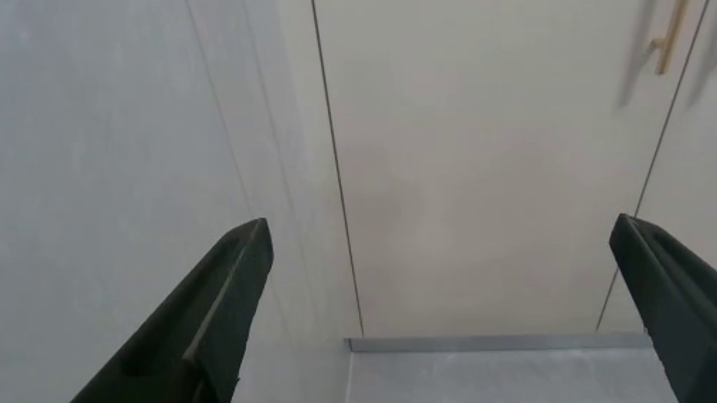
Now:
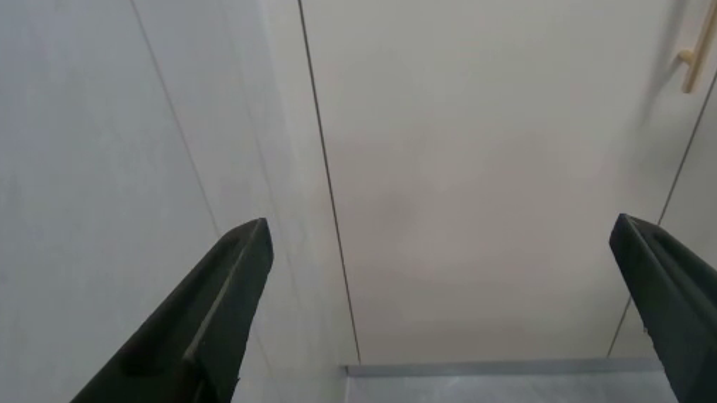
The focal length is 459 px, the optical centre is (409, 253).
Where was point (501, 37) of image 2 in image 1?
[490, 25]
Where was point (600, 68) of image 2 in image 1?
[581, 54]
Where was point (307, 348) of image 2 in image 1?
[315, 315]
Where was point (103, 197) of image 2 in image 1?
[160, 140]
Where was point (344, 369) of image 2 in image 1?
[348, 343]
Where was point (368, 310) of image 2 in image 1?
[371, 285]
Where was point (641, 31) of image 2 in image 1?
[617, 19]
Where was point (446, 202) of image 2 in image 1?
[442, 181]
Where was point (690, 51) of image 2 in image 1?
[662, 37]
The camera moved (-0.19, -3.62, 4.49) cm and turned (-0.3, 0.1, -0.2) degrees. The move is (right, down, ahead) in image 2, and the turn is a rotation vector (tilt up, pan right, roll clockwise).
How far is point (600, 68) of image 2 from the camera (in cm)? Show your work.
Same point in image 1: (581, 54)
Lens distortion: small
Without the rotation = (581, 54) rotated by (0.3, -0.1, 0.2) degrees = (581, 52)
Parallax in x = 581 - 600 = -19 px
Pixels from centre = 581 - 409 = 172 px
Depth = (focal length · move right - pixels from centre · move ahead) / parallax = (459 · (-0.19) - 172 · 4.49) / (-19) = (-87.21 - 772.28) / (-19) = -859.49 / (-19) = 45.2 cm
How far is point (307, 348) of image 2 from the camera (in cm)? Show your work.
Same point in image 1: (315, 315)
Lens distortion: small
Without the rotation = (315, 315) rotated by (0.3, -0.1, 0.2) degrees = (314, 312)
Parallax in y = 312 - 348 = -36 px
Pixels from centre = 312 - 253 = 59 px
Depth = (focal length · move down - pixels from centre · move ahead) / parallax = (459 · (-3.62) - 59 · 4.49) / (-36) = (-1661.58 - 264.91) / (-36) = -1926.49 / (-36) = 53.5 cm
